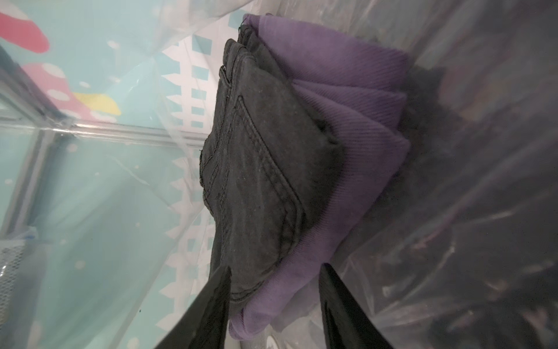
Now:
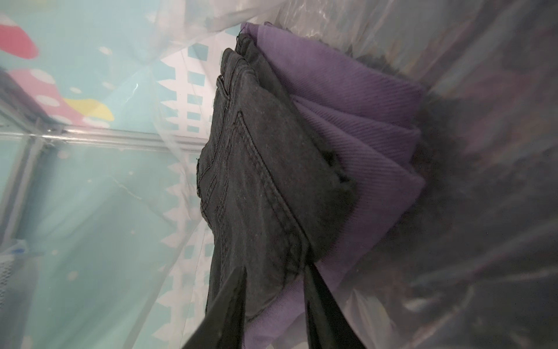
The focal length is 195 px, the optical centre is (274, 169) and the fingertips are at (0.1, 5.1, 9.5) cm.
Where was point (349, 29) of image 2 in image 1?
[345, 12]
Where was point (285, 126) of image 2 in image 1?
[281, 99]
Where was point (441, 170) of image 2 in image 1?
[427, 134]
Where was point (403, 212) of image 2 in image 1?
[391, 175]
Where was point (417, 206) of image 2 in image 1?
[405, 172]
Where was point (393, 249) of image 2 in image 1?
[382, 217]
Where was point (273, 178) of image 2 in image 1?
[270, 152]
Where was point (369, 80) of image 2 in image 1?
[358, 49]
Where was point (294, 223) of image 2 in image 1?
[289, 191]
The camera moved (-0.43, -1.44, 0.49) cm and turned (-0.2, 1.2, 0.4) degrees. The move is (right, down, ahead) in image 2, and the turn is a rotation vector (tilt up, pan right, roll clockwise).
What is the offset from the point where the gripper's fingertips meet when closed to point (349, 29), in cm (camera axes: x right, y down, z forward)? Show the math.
Same point in image 1: (345, 12)
Lens distortion: small, but non-square pixels can throw off triangulation
Depth ≈ 12.4 cm
Right of the camera ≈ 4.8 cm
Down from the camera ≈ -8.3 cm
Offset = (right, down, depth) - fingertips = (4.8, -8.3, 12.4) - (0.1, 5.1, 9.5) = (4.7, -13.4, 2.9) cm
If I closed now, would that point be between the fingertips? no
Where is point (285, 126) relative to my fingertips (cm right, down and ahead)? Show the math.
Same point in image 1: (281, 99)
Lens distortion: small, but non-square pixels can throw off triangulation
Depth ≈ 10.2 cm
Right of the camera ≈ 0.6 cm
Down from the camera ≈ -2.1 cm
Offset = (right, down, depth) - fingertips = (0.6, -2.1, 10.2) - (0.1, 5.1, 9.5) = (0.5, -7.2, 0.7) cm
If I closed now, would that point be between the fingertips? no
